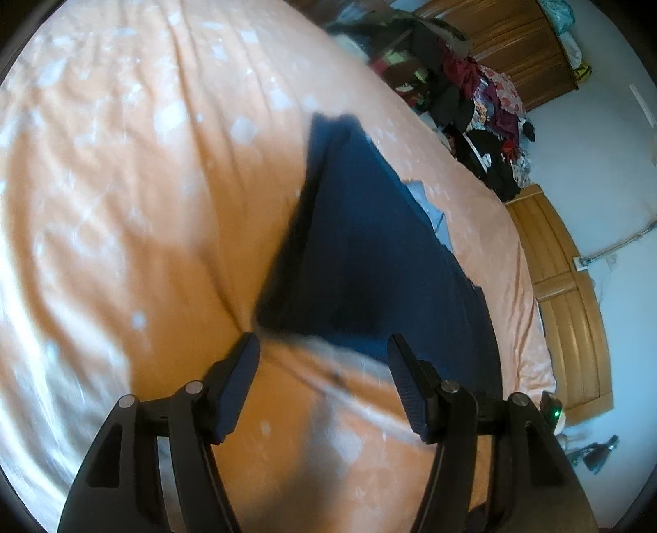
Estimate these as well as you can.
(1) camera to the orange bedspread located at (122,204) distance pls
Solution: 9.6 cm.
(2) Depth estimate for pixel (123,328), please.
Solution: 8.2 cm.
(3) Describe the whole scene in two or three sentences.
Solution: A dark navy piece of cloth lies on a shiny peach-orange bedspread, with black gripper jaws reaching in from the bottom of the view. Beyond the bed are a wooden headboard, a pale wall and a small lamp. A pile of mixed clothes sits near wooden furniture at the top.
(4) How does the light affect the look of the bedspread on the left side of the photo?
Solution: It creates bright, glossy highlights
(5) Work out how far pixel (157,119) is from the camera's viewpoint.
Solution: 12.0 cm.
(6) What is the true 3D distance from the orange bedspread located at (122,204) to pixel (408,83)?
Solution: 168.4 cm.
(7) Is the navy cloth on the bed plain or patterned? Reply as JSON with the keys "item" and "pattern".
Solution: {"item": "navy cloth", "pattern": "plain"}
